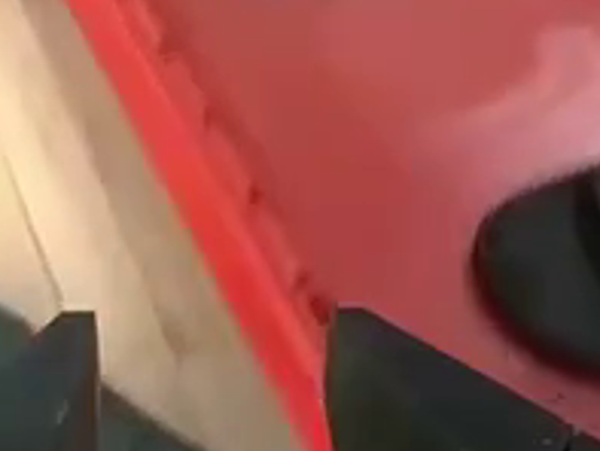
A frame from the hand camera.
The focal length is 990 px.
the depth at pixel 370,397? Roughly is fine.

I'd estimate 10 centimeters.

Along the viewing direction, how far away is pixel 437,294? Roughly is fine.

The camera is 50 centimeters from pixel 437,294.

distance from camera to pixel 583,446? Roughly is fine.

Around 8 centimeters.

